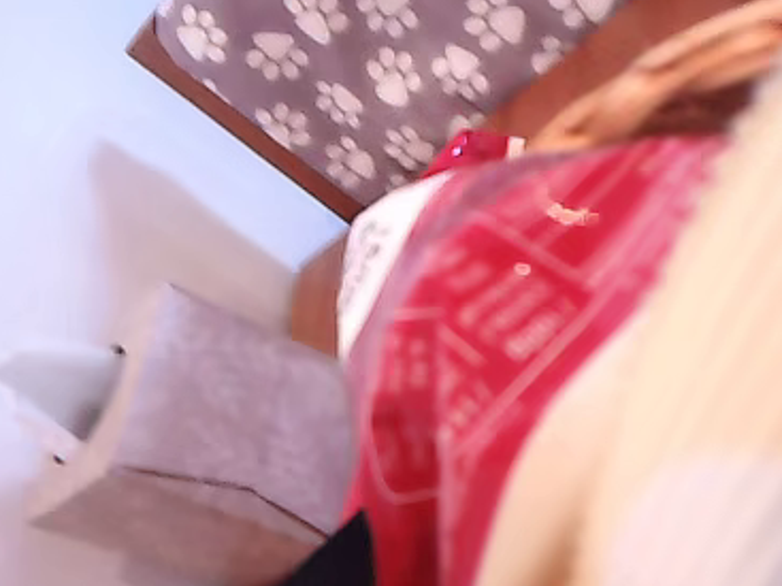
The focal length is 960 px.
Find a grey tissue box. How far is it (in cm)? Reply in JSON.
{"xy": [205, 442], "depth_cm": 43.8}
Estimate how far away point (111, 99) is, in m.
0.651
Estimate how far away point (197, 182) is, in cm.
66.8
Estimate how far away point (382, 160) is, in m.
0.594
